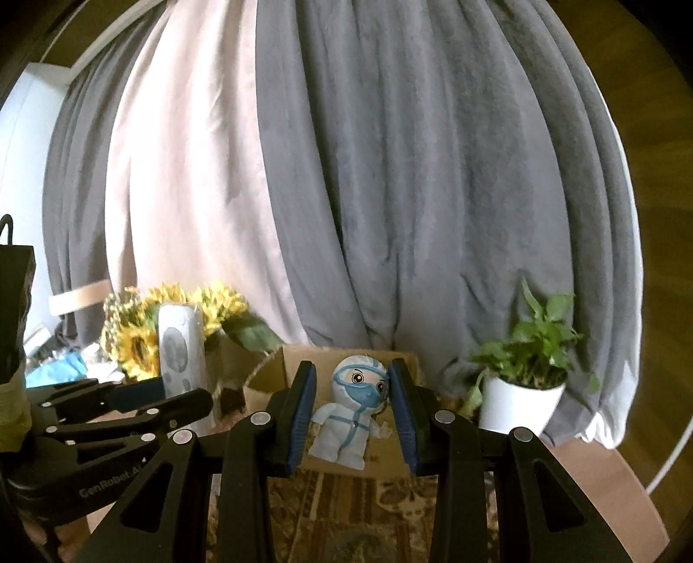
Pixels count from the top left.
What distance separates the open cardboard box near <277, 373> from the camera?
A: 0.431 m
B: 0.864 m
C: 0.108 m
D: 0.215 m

A: 0.431 m

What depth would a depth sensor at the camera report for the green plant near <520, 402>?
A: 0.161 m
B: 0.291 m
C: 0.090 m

B: 0.291 m

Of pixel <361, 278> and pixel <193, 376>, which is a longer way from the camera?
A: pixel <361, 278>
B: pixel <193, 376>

A: pixel <361, 278>

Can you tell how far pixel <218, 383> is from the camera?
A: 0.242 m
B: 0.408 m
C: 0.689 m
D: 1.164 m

B: 0.408 m

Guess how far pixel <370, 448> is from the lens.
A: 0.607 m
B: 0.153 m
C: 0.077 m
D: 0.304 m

D: 0.304 m

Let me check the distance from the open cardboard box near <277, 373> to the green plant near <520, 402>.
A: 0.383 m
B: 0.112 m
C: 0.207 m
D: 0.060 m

A: 0.383 m

